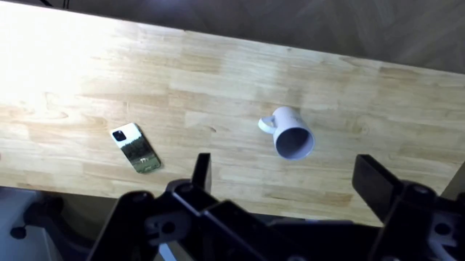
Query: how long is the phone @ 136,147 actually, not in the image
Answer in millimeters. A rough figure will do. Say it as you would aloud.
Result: one hundred forty-nine millimetres
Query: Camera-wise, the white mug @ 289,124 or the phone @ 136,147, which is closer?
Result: the white mug
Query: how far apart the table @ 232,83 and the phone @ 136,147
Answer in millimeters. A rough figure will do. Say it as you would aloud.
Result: three hundred nine millimetres
